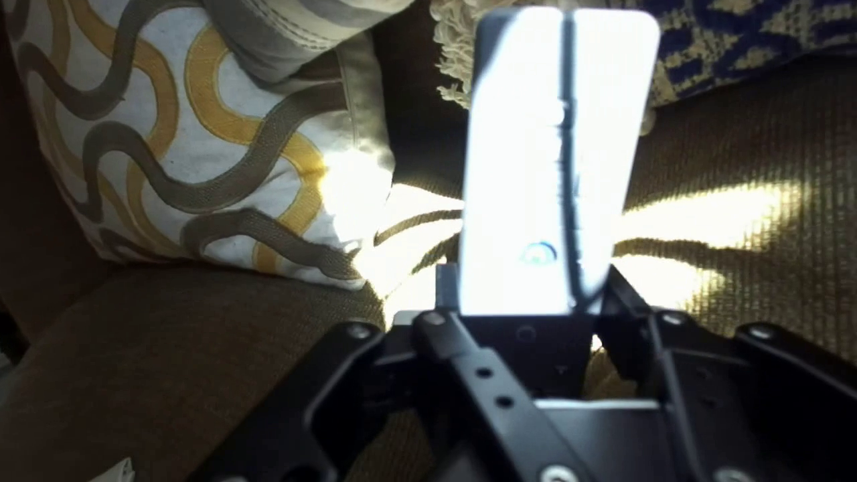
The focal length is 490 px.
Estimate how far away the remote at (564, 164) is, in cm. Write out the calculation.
Actual size ≈ 4.6 cm
Endpoints: (466, 155), (631, 171)
Size in the image = √((631 − 466)² + (171 − 155)²) = 166 px
Distance = focal length × actual size / size in the image = 490 × 4.6 / 166 = 13.6 cm
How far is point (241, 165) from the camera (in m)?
0.340
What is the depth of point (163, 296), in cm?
44.1
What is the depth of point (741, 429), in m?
0.081
